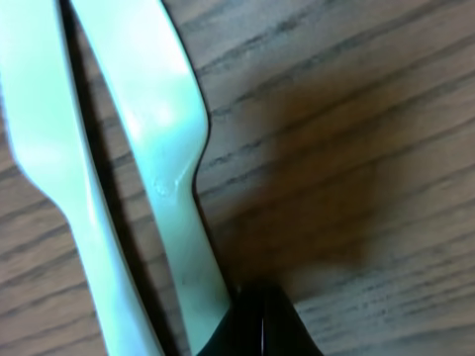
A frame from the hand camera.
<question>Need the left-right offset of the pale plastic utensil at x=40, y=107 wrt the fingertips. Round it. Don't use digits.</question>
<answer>Left: two inches.</answer>
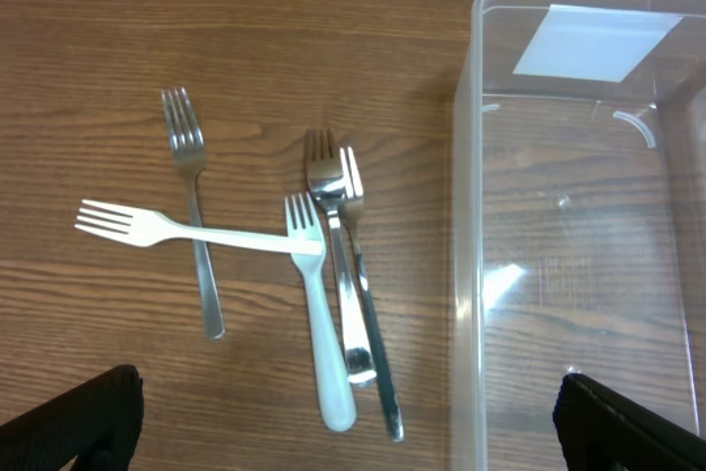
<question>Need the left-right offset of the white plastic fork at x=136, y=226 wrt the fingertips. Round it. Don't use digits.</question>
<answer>Left: six inches.</answer>
